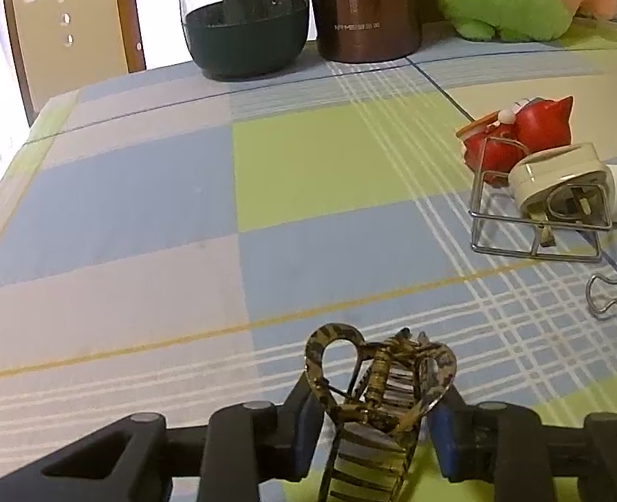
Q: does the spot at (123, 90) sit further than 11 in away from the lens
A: Yes.
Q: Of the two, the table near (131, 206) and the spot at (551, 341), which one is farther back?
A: The table near (131, 206).
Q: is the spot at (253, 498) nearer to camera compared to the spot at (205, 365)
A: Yes.
